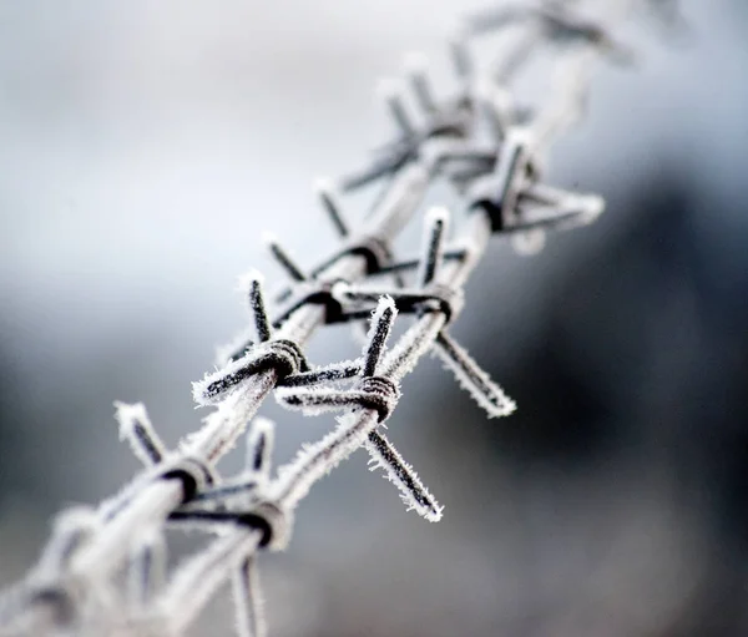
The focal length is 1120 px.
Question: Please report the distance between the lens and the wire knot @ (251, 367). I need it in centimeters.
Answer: 24.0

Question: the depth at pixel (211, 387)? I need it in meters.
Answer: 0.237

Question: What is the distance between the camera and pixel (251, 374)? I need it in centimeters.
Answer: 24.2

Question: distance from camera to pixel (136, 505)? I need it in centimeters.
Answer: 20.5

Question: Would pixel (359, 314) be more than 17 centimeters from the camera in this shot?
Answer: yes

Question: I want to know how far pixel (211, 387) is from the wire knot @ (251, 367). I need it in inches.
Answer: 0.4

